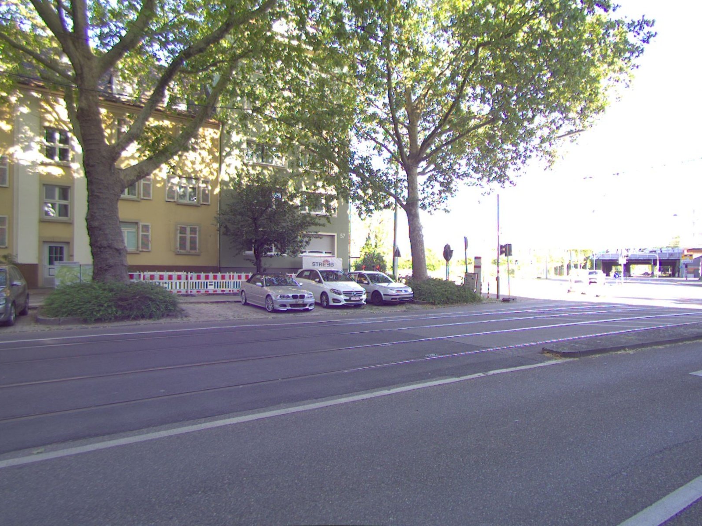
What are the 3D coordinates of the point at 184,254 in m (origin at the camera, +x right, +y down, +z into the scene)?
(-10.24, -0.54, 26.28)

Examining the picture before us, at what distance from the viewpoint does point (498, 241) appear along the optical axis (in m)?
24.4

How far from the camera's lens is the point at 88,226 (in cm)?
1335

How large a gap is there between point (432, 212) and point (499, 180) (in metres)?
4.44

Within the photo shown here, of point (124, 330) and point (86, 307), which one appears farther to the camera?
point (86, 307)

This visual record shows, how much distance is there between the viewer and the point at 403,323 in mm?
11051

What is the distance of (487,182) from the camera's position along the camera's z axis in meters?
29.8

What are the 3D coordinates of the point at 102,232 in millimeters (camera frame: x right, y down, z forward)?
(-7843, -926, 13378)

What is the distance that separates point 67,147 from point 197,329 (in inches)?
752

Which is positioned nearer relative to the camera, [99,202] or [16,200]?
[99,202]

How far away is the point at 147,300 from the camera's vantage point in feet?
42.4

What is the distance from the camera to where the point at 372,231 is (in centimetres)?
6502

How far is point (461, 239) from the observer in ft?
71.2

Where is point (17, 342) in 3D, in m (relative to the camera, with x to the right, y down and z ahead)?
(-6.05, 1.39, 7.64)

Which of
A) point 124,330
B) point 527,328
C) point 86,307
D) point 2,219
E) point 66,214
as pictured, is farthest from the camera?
point 66,214

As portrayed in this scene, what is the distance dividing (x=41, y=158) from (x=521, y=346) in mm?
24676

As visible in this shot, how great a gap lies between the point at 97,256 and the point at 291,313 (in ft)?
20.9

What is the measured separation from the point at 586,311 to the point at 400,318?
705 centimetres

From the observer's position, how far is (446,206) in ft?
85.4

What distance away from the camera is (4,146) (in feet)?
69.7

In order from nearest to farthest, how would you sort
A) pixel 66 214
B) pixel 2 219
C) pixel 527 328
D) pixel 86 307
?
pixel 527 328
pixel 86 307
pixel 2 219
pixel 66 214

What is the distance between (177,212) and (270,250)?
6.31 meters

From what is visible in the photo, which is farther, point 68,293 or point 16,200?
point 16,200
